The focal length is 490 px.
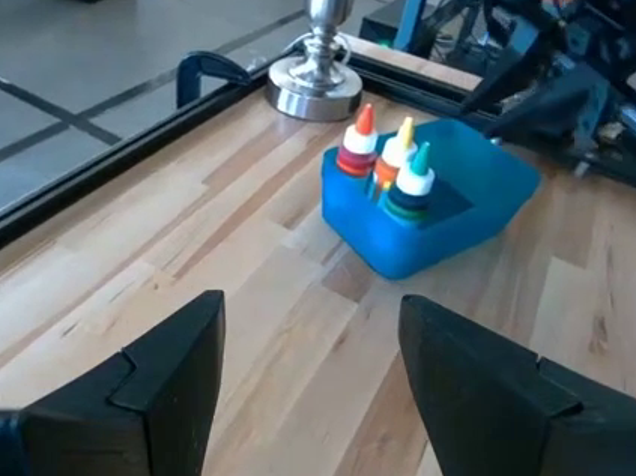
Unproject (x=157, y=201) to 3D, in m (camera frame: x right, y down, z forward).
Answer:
(-0.160, -0.036, 0.472)

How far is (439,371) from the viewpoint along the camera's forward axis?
90mm

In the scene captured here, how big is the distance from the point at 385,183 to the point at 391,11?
196.7 cm

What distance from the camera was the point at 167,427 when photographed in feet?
0.204

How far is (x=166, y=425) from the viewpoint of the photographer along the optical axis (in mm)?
61

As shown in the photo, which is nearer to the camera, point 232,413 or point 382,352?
point 232,413

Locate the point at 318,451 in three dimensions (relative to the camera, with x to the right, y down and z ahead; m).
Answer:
(-0.001, 0.138, 0.316)

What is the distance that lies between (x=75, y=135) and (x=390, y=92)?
5.622ft

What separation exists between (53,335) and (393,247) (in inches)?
10.63

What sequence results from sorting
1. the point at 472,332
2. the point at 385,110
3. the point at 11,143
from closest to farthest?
the point at 472,332 < the point at 385,110 < the point at 11,143

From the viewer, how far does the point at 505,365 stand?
75mm

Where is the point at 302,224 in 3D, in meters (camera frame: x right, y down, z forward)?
(-0.016, -0.014, 0.486)

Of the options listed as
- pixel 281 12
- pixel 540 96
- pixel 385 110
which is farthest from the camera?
pixel 281 12

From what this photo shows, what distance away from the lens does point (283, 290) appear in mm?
415

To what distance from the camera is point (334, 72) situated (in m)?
0.658

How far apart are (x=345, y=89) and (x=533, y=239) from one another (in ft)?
0.989

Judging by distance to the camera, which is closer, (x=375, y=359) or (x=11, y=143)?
(x=375, y=359)

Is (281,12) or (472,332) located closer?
(472,332)

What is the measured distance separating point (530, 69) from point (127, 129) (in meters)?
2.002

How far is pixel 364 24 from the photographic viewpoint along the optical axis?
80.17 inches

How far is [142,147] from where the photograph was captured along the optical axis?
51.2 centimetres

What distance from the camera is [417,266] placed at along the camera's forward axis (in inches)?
17.13

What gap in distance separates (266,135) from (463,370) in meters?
0.545
